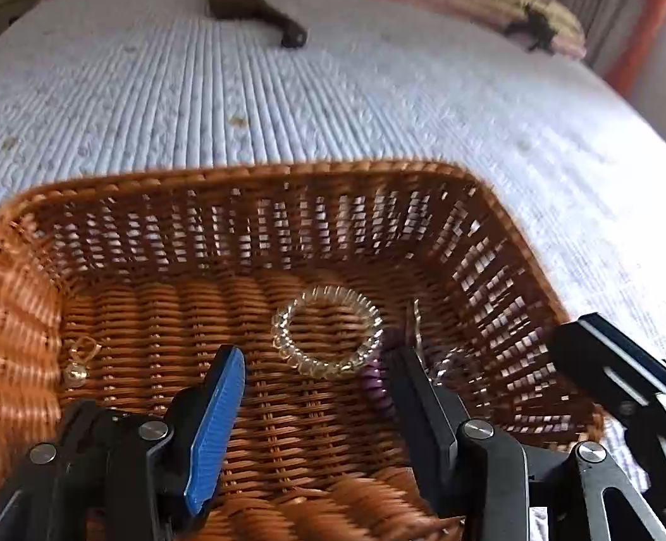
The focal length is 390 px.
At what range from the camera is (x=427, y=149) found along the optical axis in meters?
0.369

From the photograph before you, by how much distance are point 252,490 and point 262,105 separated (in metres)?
0.332

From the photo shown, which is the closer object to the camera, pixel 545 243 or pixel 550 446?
pixel 550 446

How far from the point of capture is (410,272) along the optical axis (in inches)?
9.74

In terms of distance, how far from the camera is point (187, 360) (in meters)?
0.177

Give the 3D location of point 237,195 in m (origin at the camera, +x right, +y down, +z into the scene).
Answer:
(-0.049, -0.038, 0.194)

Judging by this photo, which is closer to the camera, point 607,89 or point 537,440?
point 537,440

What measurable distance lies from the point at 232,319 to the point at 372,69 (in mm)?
412

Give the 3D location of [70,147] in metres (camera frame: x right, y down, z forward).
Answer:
(-0.222, -0.102, 0.265)

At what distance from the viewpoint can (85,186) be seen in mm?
164

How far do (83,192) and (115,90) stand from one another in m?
0.240

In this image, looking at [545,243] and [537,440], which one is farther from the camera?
[545,243]

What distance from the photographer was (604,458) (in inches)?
2.52

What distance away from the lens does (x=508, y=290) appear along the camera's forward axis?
20.8 cm

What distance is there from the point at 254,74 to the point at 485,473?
434 mm

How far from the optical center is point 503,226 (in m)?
0.213

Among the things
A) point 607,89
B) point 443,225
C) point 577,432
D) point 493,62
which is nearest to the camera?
point 577,432

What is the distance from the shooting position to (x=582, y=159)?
48.3cm

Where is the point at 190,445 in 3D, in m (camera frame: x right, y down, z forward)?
(-0.030, 0.038, 0.073)

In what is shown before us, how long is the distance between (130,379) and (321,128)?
27.5 cm

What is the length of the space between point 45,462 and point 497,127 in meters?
0.532

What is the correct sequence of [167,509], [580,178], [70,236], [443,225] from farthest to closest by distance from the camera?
[580,178] > [443,225] > [70,236] > [167,509]

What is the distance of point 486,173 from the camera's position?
0.369m
